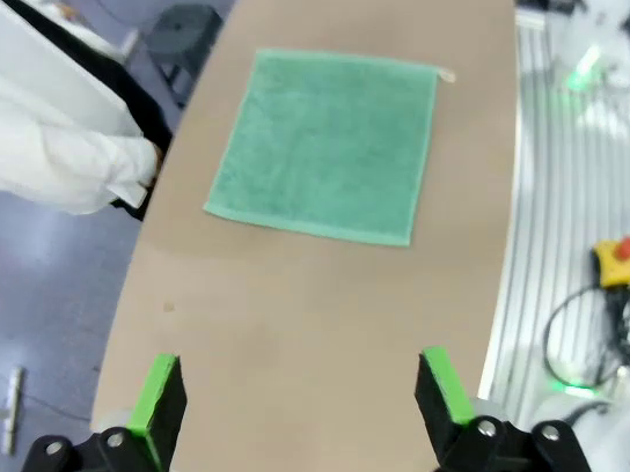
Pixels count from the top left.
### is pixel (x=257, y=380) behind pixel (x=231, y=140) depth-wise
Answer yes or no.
no

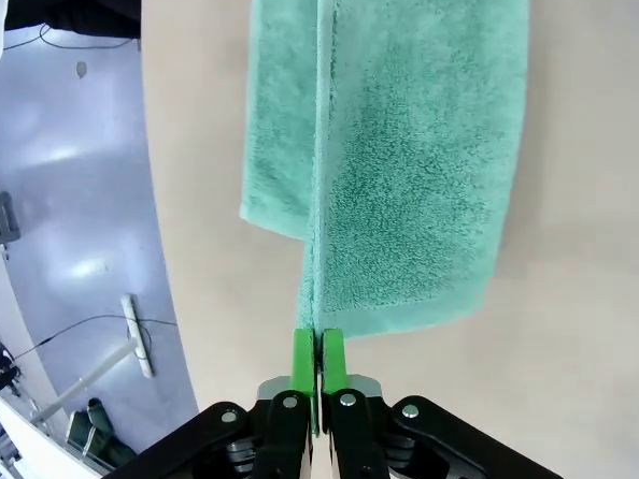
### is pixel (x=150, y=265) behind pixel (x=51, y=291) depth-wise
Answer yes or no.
no

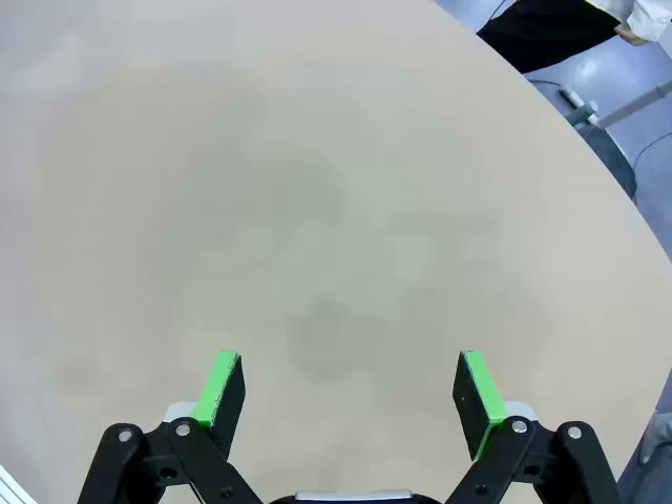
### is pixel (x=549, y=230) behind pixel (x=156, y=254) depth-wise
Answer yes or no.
yes

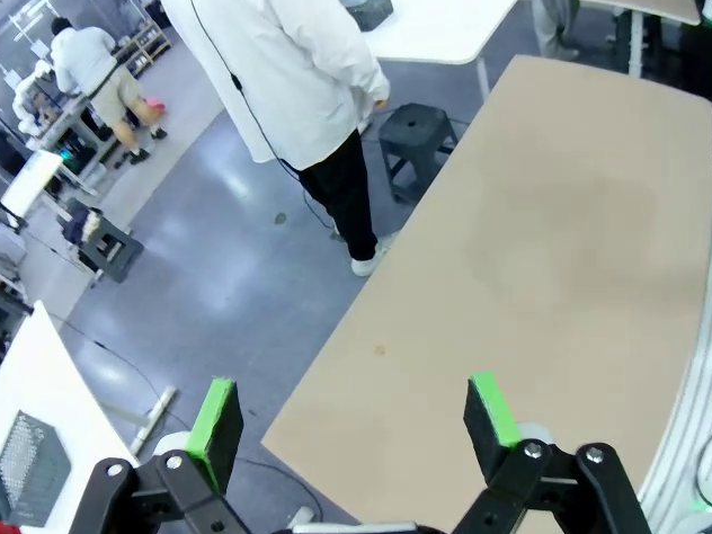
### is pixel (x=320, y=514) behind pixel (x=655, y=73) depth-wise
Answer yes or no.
no

